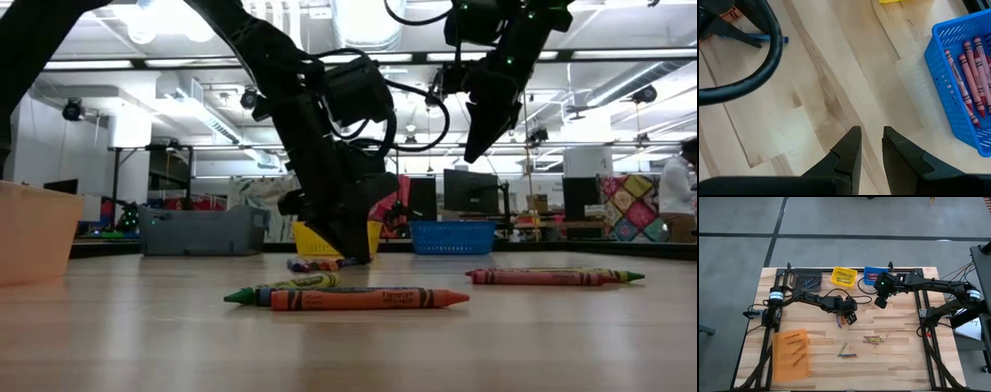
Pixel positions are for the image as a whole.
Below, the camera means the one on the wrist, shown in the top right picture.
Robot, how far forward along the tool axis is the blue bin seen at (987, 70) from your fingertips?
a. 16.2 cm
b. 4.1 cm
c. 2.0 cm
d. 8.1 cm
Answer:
a
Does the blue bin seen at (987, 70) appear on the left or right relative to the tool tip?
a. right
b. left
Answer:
a
